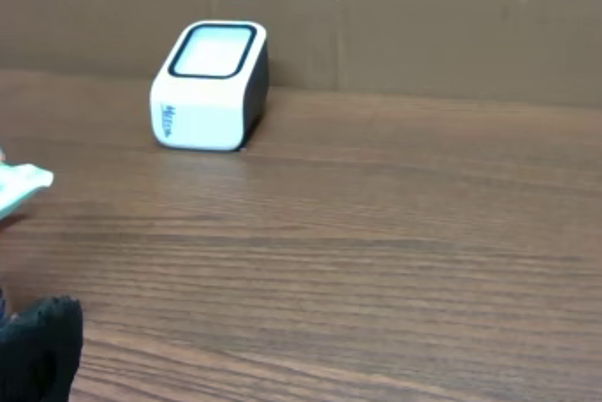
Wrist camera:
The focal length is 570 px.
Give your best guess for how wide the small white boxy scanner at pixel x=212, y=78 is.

111 millimetres

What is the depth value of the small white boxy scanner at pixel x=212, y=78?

522 millimetres

